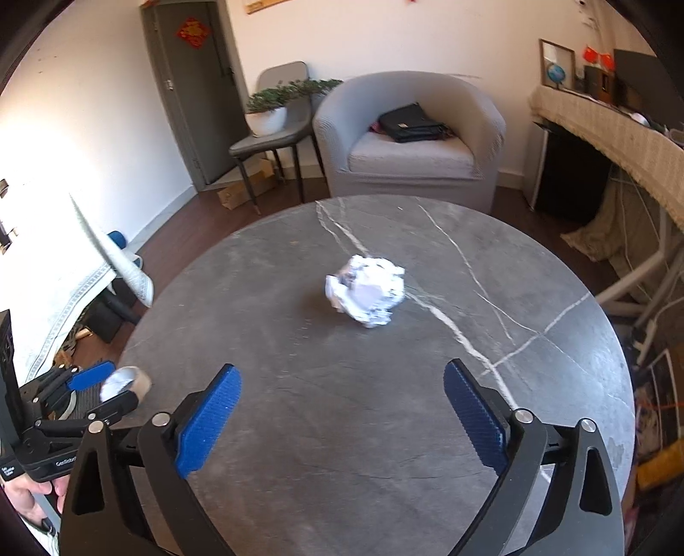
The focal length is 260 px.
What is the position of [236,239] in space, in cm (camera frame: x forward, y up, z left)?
(31.2, 6.2, 13.3)

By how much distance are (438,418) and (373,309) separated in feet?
0.284

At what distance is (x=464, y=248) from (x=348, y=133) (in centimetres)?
87.4

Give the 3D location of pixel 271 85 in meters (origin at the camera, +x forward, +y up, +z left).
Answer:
(1.149, 1.174, 0.407)

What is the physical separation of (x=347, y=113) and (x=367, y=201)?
2.682ft

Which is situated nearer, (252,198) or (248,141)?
(248,141)

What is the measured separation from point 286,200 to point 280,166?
312mm

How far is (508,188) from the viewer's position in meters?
1.300

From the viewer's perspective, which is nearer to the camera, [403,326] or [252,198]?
[403,326]

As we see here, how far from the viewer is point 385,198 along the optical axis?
0.322 meters

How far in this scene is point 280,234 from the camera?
0.987 feet

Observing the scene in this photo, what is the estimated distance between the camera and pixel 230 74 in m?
1.844

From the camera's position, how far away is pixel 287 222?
1.038 feet

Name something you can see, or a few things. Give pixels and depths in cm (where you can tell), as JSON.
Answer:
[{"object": "crumpled white paper ball", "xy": [367, 294], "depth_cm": 18.0}, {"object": "ring", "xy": [126, 381]}]

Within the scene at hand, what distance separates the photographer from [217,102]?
1862 mm

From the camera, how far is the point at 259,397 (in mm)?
167

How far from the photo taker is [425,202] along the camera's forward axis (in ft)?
1.001

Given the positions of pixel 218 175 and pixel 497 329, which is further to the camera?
pixel 218 175
